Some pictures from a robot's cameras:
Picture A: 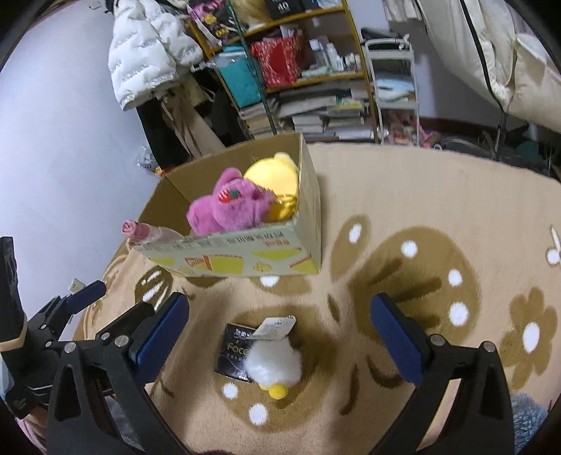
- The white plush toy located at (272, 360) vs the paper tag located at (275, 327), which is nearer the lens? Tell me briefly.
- the white plush toy
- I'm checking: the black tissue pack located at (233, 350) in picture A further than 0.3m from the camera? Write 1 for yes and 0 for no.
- 0
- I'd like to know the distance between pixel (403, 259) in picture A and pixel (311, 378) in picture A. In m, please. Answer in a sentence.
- I'd say 0.169m.
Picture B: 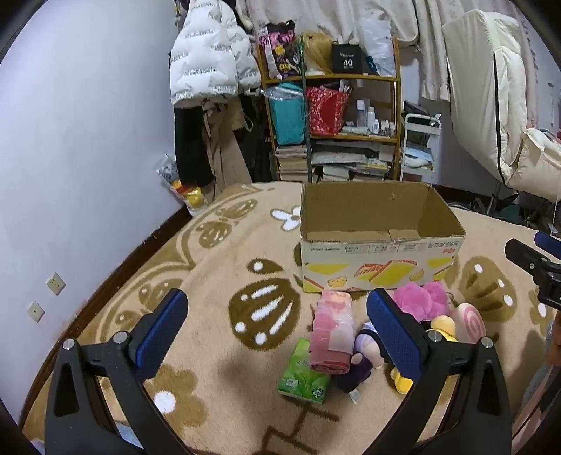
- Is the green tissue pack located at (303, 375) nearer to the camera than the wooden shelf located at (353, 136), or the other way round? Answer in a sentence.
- Pretty sure it's the green tissue pack.
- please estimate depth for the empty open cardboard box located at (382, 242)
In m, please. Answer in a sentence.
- It's 0.234m away.
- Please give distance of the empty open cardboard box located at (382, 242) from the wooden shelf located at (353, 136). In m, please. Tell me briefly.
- About 0.918m apart.
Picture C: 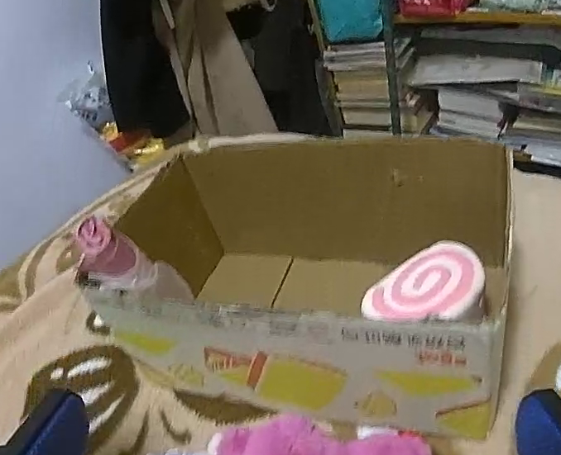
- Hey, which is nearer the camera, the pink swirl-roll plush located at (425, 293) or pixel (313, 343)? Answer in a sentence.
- Pixel (313, 343) sits closer.
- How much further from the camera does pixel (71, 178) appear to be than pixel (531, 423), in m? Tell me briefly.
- Approximately 1.246m.
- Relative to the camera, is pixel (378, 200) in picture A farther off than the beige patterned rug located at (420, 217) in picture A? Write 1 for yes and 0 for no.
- 1
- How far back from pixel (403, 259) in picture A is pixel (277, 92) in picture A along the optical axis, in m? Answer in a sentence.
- My estimate is 0.683m.
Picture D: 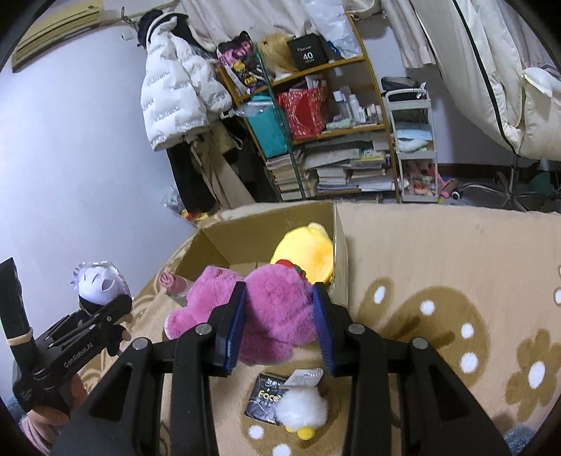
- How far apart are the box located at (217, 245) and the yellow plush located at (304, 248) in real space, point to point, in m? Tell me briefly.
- Estimated: 0.206m.
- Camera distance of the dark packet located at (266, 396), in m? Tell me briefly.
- Around 0.207m.
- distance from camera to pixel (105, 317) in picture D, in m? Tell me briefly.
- 0.138m.
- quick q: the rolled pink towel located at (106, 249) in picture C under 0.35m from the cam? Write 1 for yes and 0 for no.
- 1
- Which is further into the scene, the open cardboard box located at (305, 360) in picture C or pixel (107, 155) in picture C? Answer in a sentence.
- Pixel (107, 155) in picture C is the farther one.
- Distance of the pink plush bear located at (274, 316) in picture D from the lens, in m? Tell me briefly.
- Somewhere near 0.102m.
